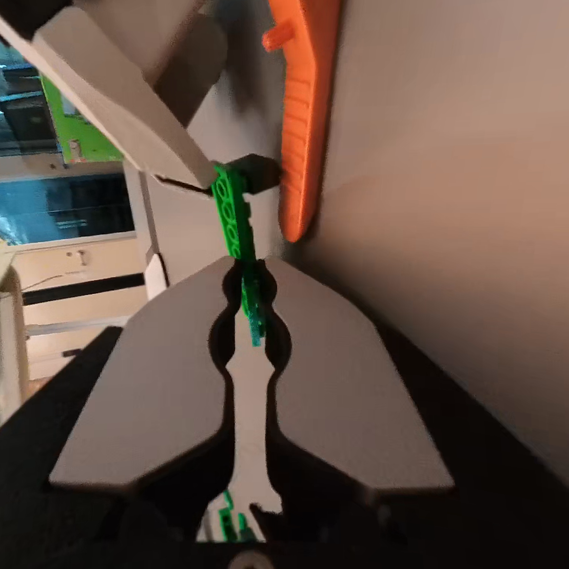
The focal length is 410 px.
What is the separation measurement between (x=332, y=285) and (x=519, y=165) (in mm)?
61

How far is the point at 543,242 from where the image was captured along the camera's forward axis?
2.60 inches

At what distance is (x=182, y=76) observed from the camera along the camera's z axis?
154 millimetres

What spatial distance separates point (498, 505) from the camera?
6.4 cm

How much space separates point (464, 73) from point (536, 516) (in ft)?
0.230

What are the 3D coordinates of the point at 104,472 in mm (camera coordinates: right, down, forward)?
(-29, 30, 62)

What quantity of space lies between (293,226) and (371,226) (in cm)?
3.1

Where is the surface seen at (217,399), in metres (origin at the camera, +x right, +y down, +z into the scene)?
(-0.013, 0.022, 0.076)

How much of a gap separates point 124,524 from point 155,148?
0.094 m

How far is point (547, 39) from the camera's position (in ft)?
0.200

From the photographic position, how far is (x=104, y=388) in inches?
3.01

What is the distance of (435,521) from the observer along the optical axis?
0.061 meters

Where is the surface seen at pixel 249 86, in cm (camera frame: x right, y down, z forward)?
(-1.3, -7.2, 15.0)

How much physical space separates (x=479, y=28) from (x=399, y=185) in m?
0.030

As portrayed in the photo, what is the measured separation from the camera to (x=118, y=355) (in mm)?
85

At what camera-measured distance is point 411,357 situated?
91mm

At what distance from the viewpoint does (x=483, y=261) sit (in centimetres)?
7.6
